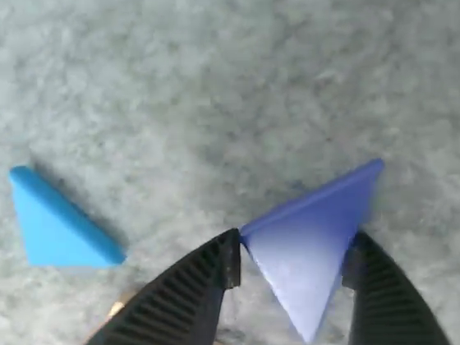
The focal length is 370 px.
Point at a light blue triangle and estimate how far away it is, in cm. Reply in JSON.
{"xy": [61, 237], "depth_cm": 12.6}
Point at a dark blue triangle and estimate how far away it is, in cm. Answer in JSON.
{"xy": [298, 243], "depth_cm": 11.1}
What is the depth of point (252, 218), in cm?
12.2
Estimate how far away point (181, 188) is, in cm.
12.4
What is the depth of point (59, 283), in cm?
14.3
